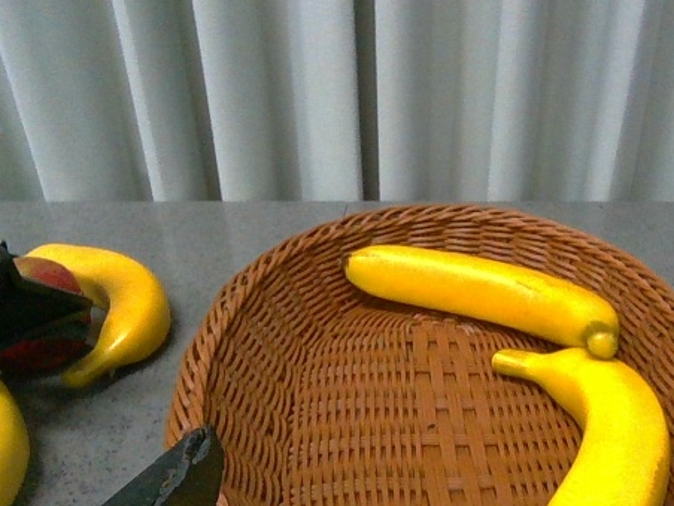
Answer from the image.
### Left or right: which direction should I push the banana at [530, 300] to widen its gap from the photo's centre line?
right

### Seen from the camera, would moving rightward make the gripper's sideways miss of the banana worse?
no

